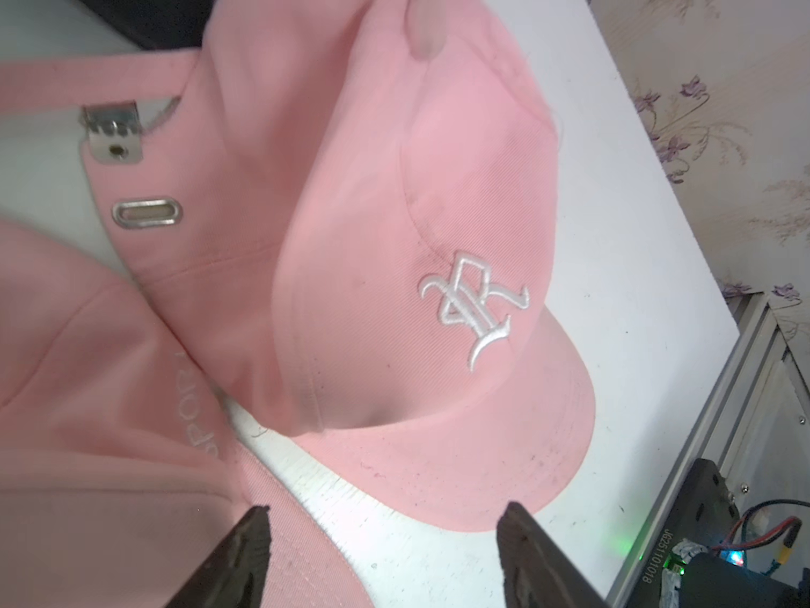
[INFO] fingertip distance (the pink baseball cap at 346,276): 67 millimetres
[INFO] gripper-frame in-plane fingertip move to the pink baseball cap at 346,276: Left by 13 millimetres; up by 47 millimetres
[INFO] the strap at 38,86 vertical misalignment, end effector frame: Up by 100 millimetres
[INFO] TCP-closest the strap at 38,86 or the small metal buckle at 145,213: The small metal buckle
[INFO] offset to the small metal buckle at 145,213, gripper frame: Left by 103 millimetres; up by 56 millimetres; forward by 94 millimetres
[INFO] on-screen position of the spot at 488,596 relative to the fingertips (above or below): Below
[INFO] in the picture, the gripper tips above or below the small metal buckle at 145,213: Below
